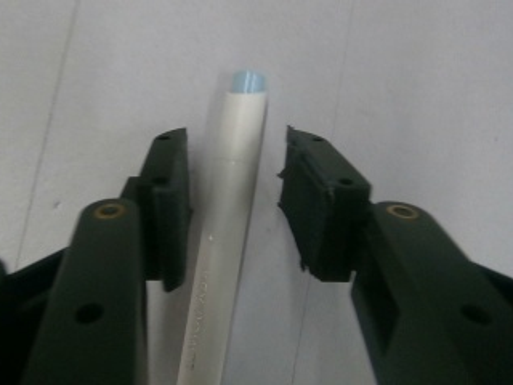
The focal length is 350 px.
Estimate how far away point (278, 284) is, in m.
0.11
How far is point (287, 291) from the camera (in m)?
0.11
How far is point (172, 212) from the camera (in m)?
0.07
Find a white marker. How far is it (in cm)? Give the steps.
Pixel: (226, 210)
Edges: (202, 225), (245, 233)
Size in pixels = √((245 - 202)² + (233 - 225)²) = 44 px
Actual size ≈ 1.3 cm
Depth = focal length · actual size / size in pixels = 350 · 1.3 / 44 = 10.3 cm
